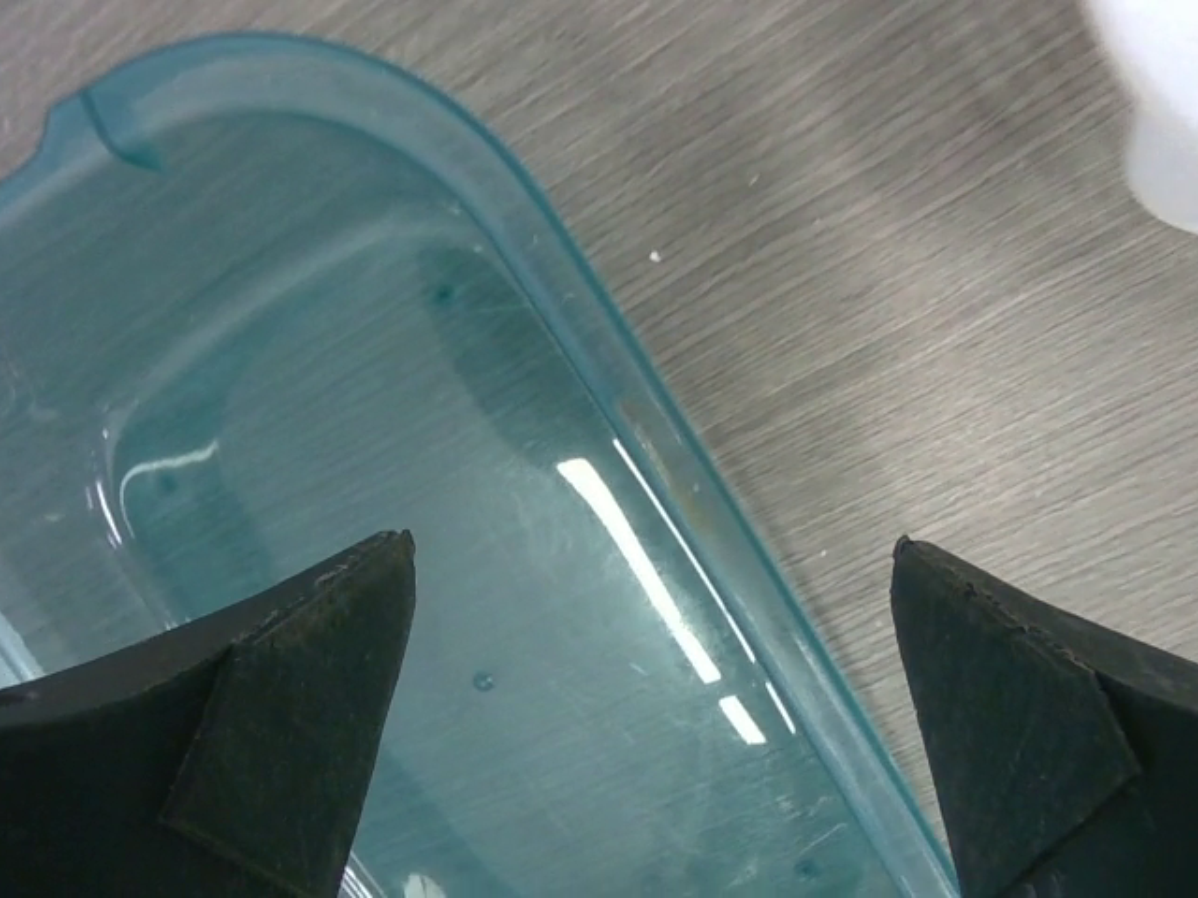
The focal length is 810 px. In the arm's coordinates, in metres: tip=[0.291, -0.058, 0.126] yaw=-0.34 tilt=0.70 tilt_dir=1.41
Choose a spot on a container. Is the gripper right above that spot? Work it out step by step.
Container: pixel (253, 345)
Where the gripper would land: (706, 445)
Gap right in the picture ≈ -0.152 m
Gap up in the picture ≈ 0.031 m
Picture right, in the arm's axes = (cos(yaw), sin(yaw)) = (cos(-0.34), sin(-0.34)) = (0.943, -0.333)
Picture up, in the arm's axes = (-sin(yaw), cos(yaw)) = (0.333, 0.943)
Move = gap right × picture right + gap up × picture up = -0.152 × (0.943, -0.333) + 0.031 × (0.333, 0.943) = (-0.133, 0.080) m
New position = tip + move = (0.291, -0.058) + (-0.133, 0.080) = (0.158, 0.022) m
Length of the move = √((-0.133)² + 0.080²) = 0.155 m
Lined up (within 0.02 m)? 0.155 ≥ 0.02, so no
